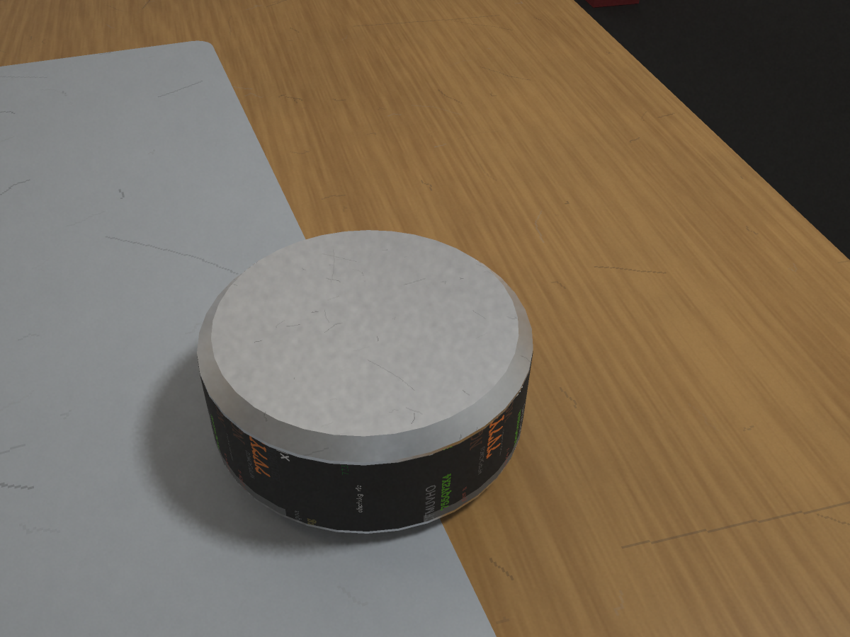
range to the can seen at [365, 379] = 0.194 meters.
viewer distance to the surface at [681, 443] = 0.228 meters.
dist the can seen at [365, 379] to the surface at [742, 391] = 0.117 meters.
the surface at [589, 564] depth from viewpoint = 0.199 meters.
the surface at [655, 327] range from camera = 0.263 meters.
closest to lens, the surface at [276, 301] or the surface at [750, 134] = The surface at [276, 301].
more distant of the surface at [742, 391] / the surface at [835, 260] = The surface at [835, 260].
